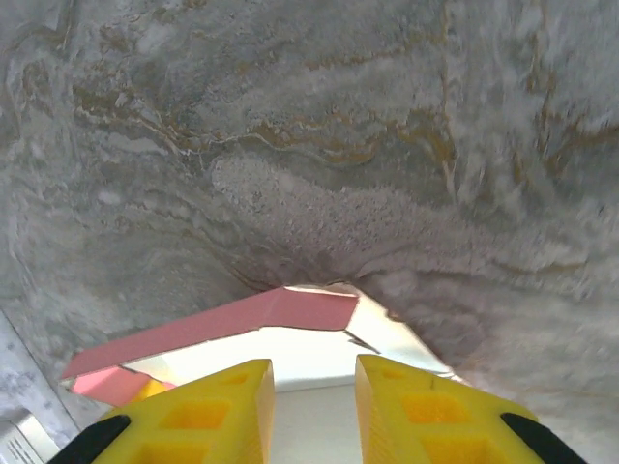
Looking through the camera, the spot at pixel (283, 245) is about 26.1 centimetres away.
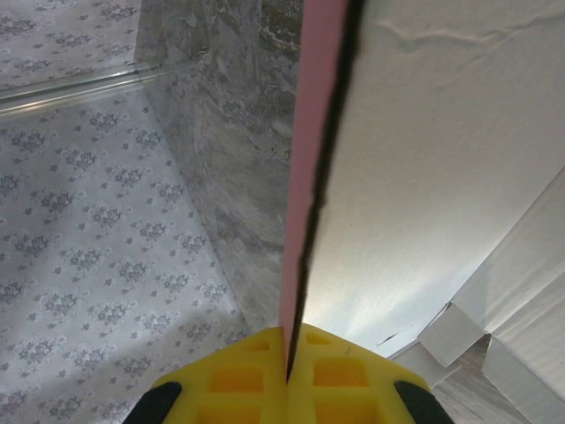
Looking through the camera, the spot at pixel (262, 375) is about 7.0 centimetres away.
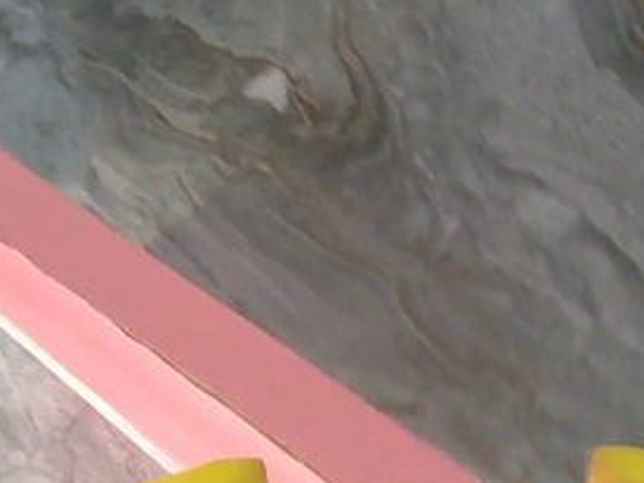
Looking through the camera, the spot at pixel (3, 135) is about 43.7 centimetres away.
